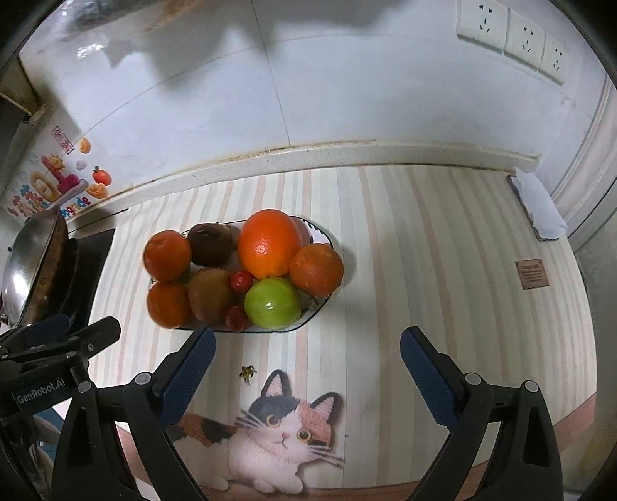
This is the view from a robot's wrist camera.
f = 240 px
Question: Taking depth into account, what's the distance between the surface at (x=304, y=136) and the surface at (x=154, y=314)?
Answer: Roughly 13.4 inches

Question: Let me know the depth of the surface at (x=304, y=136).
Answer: Roughly 13.8 inches

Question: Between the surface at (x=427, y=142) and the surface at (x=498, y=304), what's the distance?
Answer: Roughly 11.3 inches

